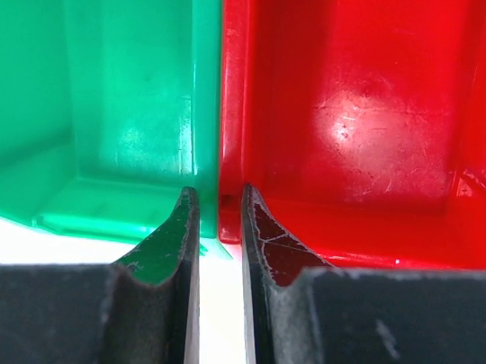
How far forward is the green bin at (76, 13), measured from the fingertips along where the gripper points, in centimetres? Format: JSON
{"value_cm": 12.1}
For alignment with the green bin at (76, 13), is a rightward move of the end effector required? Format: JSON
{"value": false}
